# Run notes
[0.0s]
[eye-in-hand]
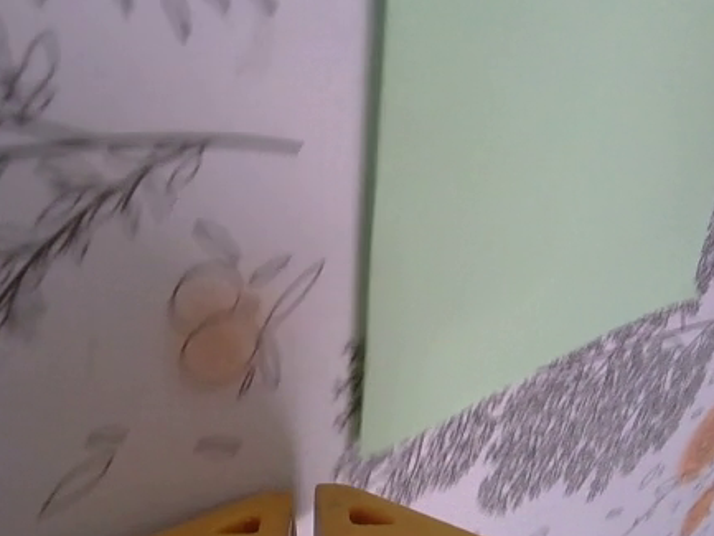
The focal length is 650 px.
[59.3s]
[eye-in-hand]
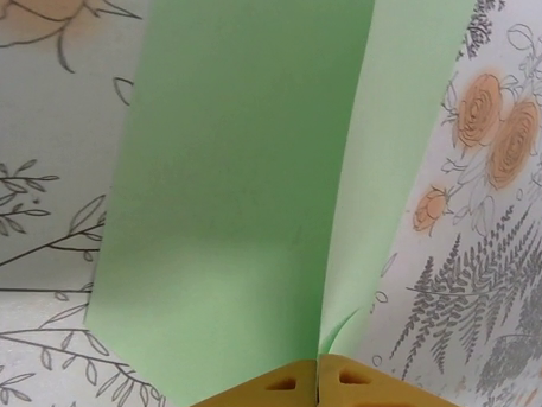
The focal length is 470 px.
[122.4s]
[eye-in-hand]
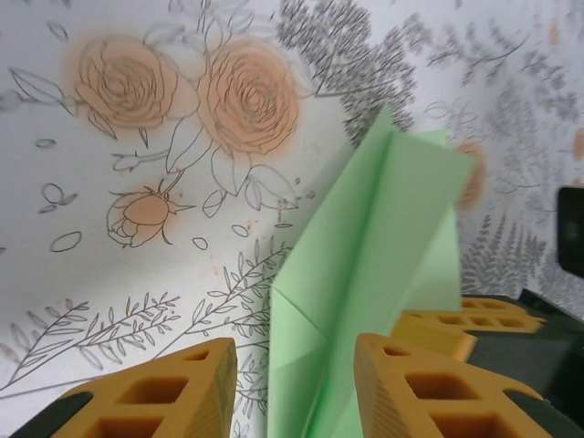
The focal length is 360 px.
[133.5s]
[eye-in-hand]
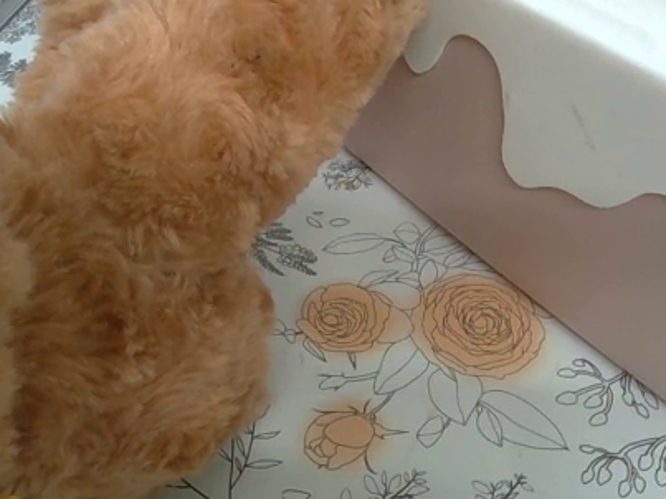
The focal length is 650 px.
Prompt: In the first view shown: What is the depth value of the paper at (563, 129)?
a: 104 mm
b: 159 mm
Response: a

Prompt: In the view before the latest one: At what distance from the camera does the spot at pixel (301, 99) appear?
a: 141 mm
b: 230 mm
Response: a

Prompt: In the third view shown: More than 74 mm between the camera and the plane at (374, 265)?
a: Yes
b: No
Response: a

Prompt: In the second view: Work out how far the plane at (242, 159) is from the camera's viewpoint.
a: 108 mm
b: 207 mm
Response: a

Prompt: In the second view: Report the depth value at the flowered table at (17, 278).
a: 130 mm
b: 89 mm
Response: b

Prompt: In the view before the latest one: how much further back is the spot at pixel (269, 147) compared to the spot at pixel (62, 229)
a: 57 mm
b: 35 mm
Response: b

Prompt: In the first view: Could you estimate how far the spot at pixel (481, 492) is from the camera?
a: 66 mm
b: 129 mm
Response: b

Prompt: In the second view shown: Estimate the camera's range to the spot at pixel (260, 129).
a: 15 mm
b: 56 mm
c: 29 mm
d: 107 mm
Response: d

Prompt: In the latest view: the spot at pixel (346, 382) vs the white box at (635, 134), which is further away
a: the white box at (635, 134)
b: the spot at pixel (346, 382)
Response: b

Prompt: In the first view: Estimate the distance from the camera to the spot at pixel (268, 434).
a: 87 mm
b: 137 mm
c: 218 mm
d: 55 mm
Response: a

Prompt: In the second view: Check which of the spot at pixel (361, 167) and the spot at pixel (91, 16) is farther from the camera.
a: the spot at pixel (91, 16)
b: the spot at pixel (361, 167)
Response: b

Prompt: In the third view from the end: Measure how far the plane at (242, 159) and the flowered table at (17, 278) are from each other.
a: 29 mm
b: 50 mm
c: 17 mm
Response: b

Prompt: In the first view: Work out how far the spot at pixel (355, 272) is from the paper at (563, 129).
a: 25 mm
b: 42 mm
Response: b

